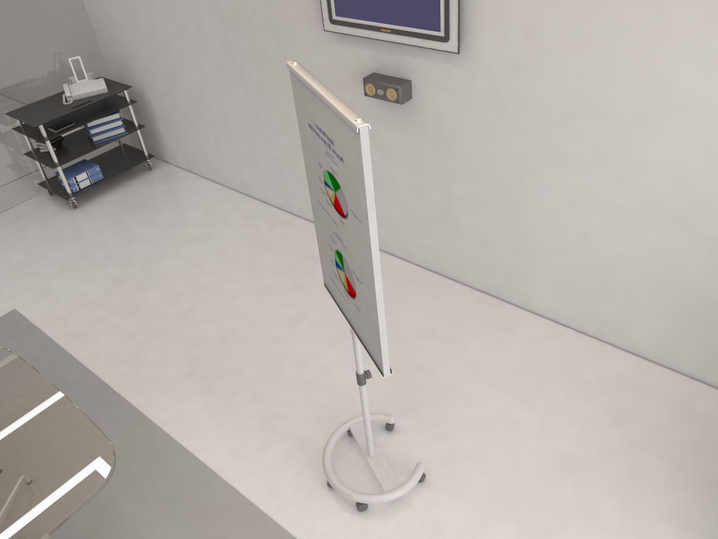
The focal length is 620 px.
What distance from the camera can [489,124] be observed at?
3592 millimetres

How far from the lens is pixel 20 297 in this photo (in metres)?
4.80

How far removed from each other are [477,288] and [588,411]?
47.4 inches

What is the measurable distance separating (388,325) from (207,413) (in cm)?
129

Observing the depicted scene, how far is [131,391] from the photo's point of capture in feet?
12.8

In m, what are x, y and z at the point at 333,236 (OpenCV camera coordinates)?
(-0.10, -0.13, 2.48)

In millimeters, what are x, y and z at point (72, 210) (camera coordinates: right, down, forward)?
(-2679, -554, 5815)

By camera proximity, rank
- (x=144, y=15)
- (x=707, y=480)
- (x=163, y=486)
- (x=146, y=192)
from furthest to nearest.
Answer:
(x=146, y=192), (x=144, y=15), (x=163, y=486), (x=707, y=480)

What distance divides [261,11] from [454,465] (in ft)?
10.6

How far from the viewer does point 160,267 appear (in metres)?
4.96

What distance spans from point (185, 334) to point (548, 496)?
8.36 feet

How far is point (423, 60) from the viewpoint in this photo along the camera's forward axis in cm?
366

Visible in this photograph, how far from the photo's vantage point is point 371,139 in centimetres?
429

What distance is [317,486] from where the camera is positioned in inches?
128

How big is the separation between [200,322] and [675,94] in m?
3.21

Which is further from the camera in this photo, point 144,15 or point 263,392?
point 144,15

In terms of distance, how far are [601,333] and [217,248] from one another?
2.99m

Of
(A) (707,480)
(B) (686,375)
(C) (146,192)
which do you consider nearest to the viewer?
(A) (707,480)

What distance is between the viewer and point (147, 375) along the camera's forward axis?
401cm

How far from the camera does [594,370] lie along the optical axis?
3.70 m

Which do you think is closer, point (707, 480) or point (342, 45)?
point (707, 480)

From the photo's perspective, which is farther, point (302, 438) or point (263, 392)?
point (263, 392)

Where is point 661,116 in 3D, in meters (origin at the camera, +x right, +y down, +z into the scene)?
(1.43, -0.72, 2.93)
